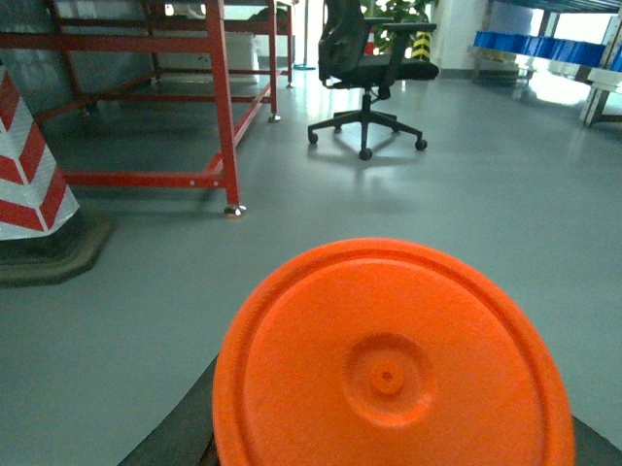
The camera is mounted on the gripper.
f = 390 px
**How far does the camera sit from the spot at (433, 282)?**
6.6 cm

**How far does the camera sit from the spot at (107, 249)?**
120.8 cm

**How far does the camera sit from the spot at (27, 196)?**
102.0 cm

